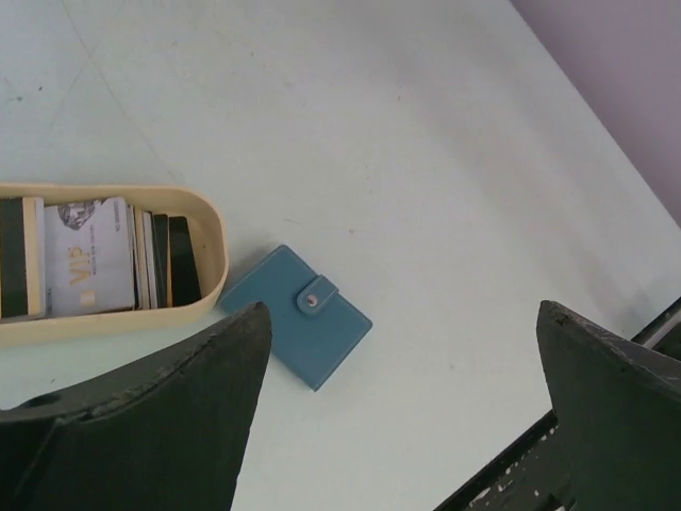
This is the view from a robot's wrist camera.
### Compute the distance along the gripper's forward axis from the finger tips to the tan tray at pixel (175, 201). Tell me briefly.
7.0 inches ahead.

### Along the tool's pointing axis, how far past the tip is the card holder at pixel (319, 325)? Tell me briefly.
4.4 inches in the pointing direction.

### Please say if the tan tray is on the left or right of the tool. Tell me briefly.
From what I can see, left.

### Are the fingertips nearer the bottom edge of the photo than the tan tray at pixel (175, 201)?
Yes.

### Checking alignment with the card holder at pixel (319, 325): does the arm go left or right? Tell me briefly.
Left, that's it.

